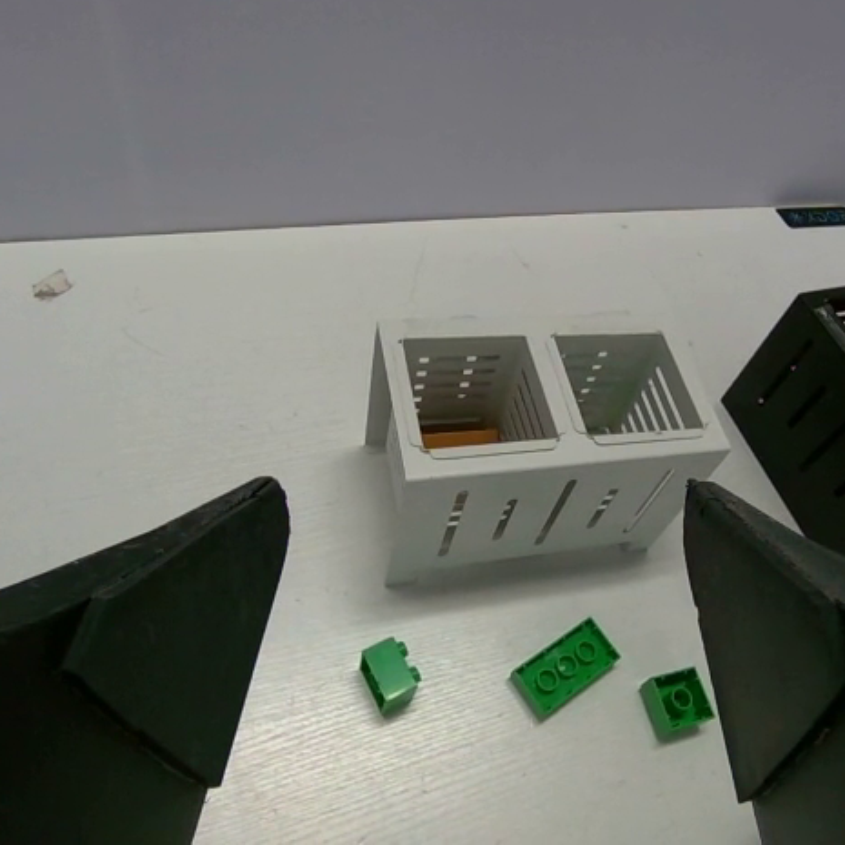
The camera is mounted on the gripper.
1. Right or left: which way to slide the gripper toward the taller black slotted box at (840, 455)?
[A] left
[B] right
B
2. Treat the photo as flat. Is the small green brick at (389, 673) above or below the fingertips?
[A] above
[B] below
B
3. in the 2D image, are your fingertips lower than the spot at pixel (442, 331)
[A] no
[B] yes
B
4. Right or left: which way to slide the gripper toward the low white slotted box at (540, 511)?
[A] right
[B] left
A
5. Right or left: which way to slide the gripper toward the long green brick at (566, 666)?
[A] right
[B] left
A
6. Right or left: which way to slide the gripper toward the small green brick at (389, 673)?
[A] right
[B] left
B
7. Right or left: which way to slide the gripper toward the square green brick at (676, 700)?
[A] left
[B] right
B
